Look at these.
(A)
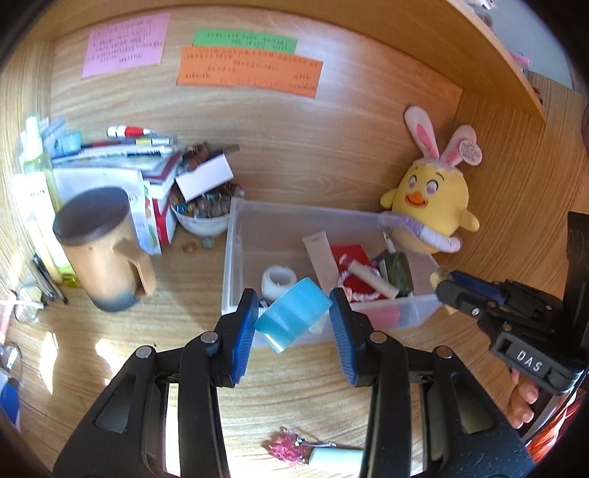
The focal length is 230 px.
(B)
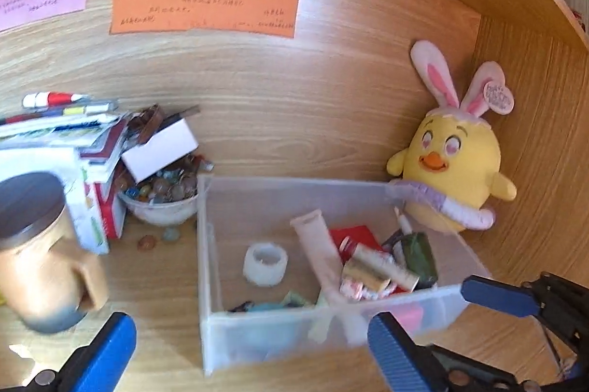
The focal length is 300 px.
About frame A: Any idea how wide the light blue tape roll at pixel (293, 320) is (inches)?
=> 0.8
